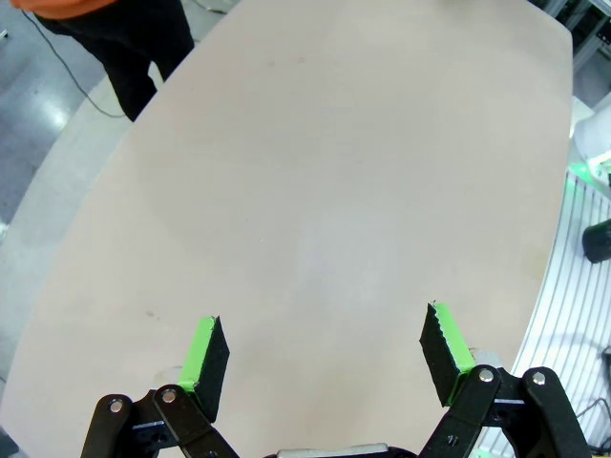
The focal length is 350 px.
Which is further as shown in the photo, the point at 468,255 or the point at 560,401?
the point at 468,255

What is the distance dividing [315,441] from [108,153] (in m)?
1.585

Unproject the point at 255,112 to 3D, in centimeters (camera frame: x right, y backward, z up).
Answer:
(-6.7, -44.3, 16.4)

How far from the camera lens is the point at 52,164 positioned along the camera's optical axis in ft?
4.696

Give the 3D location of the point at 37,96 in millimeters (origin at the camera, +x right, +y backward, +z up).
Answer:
(-1609, -1516, 826)

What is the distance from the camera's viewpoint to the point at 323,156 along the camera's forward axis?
0.429 metres

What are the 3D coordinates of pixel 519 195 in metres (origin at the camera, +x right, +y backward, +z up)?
(0.303, -0.423, 0.055)

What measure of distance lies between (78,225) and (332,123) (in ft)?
1.216

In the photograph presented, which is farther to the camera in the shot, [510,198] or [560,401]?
[510,198]

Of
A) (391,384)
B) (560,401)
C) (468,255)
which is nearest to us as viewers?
(560,401)

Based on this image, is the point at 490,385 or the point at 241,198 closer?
the point at 490,385

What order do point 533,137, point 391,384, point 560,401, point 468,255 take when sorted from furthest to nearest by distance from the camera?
point 533,137, point 468,255, point 391,384, point 560,401

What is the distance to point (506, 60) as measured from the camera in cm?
48.6

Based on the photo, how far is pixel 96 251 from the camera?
39.3 centimetres

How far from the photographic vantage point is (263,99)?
0.448 m

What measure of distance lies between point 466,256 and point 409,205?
0.319ft

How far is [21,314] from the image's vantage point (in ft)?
4.139

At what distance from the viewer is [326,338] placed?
37.5cm

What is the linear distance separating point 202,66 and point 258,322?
0.375m

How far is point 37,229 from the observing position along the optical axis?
1.358 meters

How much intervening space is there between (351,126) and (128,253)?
0.331 metres

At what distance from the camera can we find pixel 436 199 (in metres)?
0.418

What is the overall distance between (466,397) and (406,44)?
0.545m
